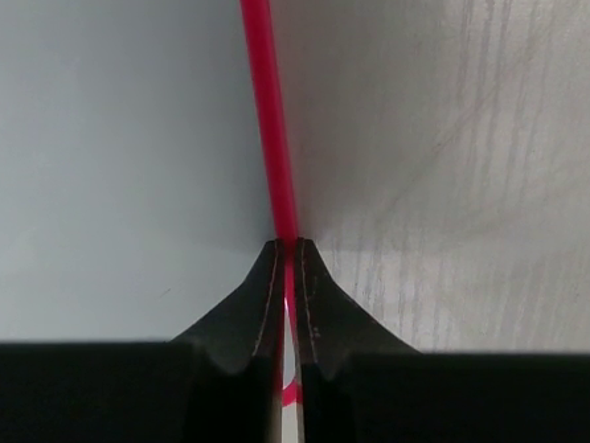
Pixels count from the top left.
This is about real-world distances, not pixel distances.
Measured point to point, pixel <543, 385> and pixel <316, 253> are 10.1cm apart.
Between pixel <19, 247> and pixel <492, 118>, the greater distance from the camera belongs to pixel <19, 247>.
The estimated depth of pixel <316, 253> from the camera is 13.3cm.
